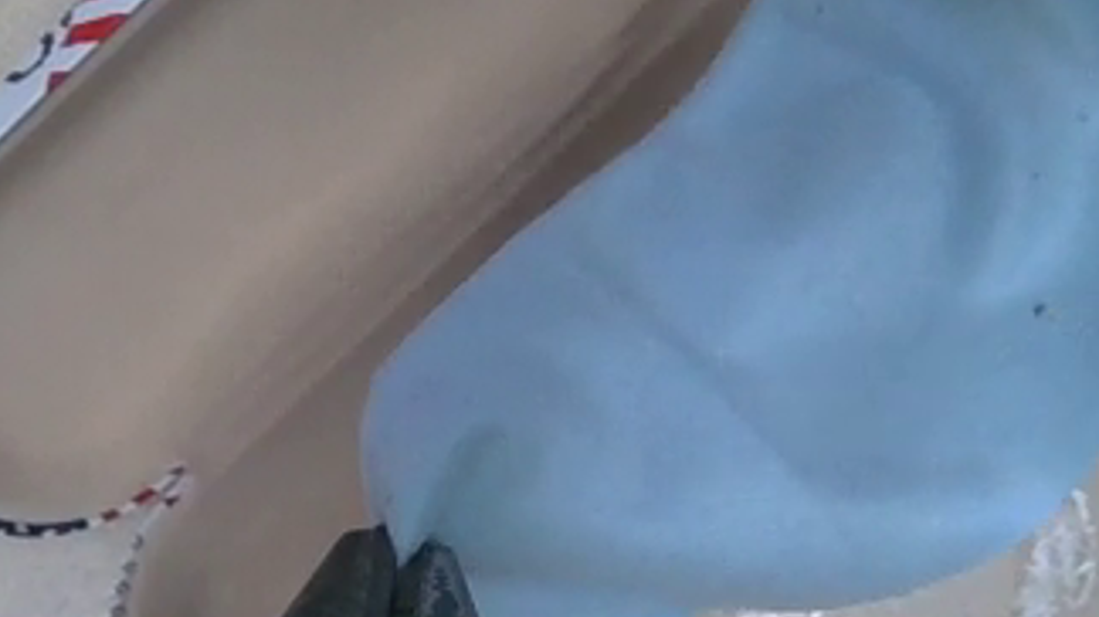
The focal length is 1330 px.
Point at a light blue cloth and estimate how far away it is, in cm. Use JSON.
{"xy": [825, 344], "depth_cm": 16.1}
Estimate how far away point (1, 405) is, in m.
0.20
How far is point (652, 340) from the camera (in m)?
0.16
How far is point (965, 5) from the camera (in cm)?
16.2
